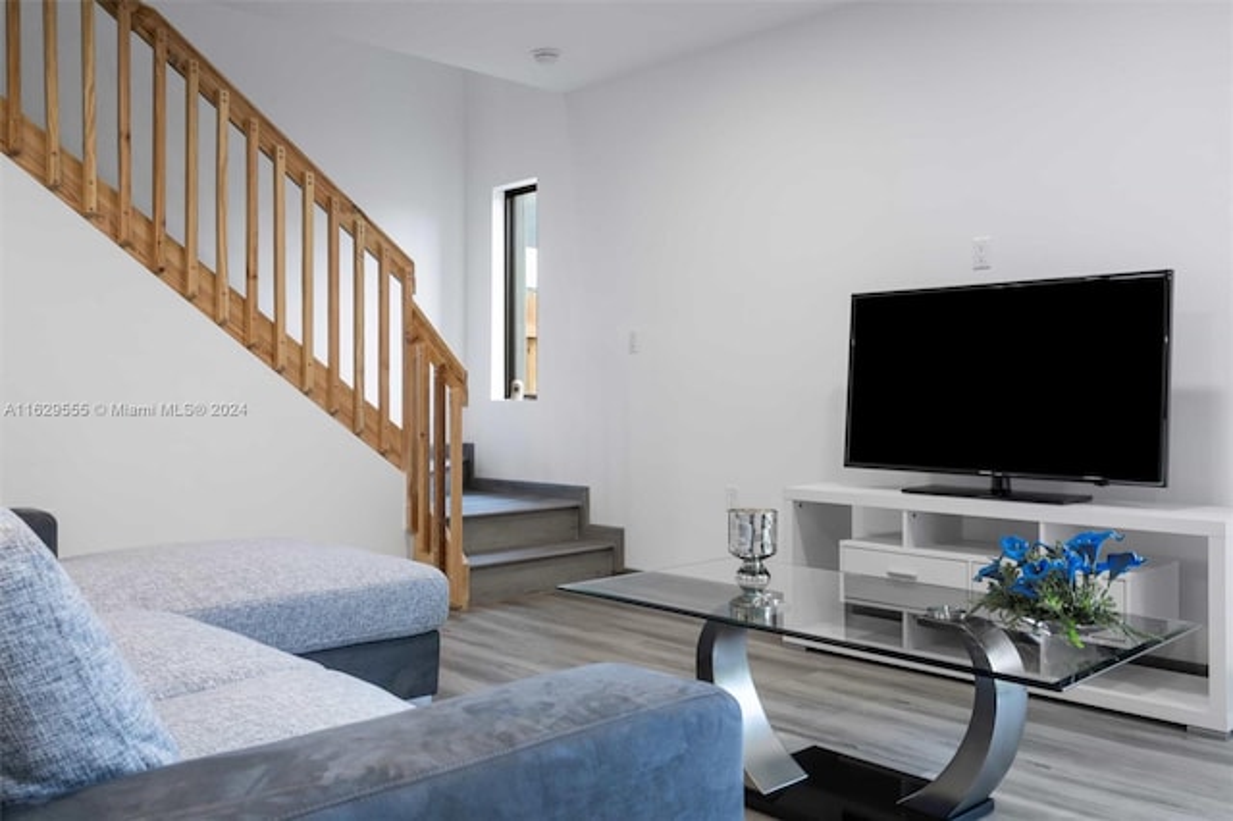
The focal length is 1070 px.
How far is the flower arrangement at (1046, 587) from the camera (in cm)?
235.9
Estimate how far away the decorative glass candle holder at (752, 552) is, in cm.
276.0
